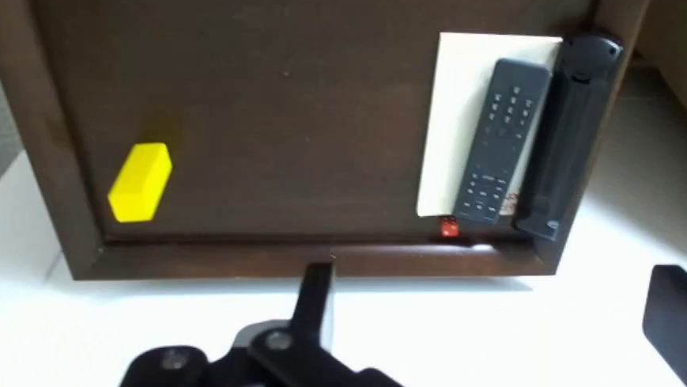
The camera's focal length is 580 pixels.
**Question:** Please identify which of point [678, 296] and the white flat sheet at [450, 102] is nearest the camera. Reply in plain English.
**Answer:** From the camera's viewpoint, the closer of point [678, 296] and the white flat sheet at [450, 102] is point [678, 296].

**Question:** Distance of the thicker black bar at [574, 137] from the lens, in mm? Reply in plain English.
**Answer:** The z-distance from the camera to the thicker black bar at [574, 137] is 497 millimetres.

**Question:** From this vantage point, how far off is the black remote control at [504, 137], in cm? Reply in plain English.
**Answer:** Looking through the camera, the black remote control at [504, 137] is about 50 centimetres away.

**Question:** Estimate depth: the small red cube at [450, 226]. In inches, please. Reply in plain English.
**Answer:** The small red cube at [450, 226] sits 23 inches from the camera.

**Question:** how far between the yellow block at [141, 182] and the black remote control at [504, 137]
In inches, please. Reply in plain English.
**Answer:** The yellow block at [141, 182] and the black remote control at [504, 137] sit about 12 inches from each other.

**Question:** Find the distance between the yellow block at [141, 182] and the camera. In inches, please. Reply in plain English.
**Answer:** The z-distance from the camera to the yellow block at [141, 182] is 20 inches.

